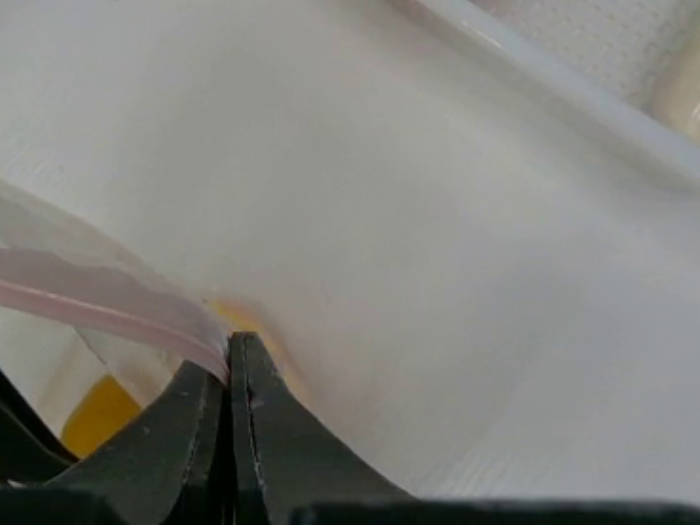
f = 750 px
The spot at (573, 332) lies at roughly 0.427 m from the camera.
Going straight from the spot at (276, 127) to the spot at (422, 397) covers 0.176 m.
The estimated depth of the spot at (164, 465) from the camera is 0.082 m.
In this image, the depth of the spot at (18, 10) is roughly 0.449 m.
